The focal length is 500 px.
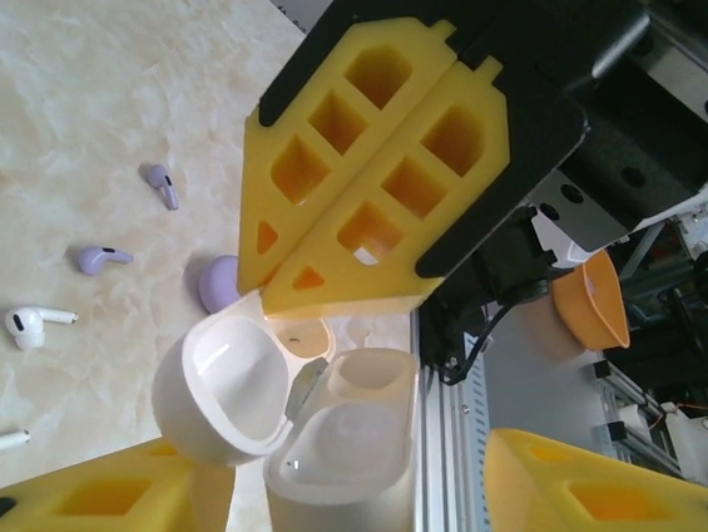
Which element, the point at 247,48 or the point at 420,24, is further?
the point at 247,48

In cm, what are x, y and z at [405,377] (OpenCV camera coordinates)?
(1.0, 2.3, 10.0)

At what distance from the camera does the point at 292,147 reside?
9.9 cm

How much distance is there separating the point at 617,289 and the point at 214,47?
32.94 inches

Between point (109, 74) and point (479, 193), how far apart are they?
35.5 cm

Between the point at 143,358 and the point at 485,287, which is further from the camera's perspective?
the point at 485,287

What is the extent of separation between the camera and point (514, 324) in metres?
0.697

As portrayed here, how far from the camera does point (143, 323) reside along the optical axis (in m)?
0.299

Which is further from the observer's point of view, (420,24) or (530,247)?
(530,247)

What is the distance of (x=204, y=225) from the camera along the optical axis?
36.4 centimetres

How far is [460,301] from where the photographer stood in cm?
52.7

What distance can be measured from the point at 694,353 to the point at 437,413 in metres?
2.487

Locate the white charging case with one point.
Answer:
(346, 405)

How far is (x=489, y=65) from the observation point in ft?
0.287

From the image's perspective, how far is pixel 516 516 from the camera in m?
0.075

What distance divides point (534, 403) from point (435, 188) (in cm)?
62.8

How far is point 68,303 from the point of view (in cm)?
27.2

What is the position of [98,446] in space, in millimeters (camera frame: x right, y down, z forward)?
(-133, 94, 254)
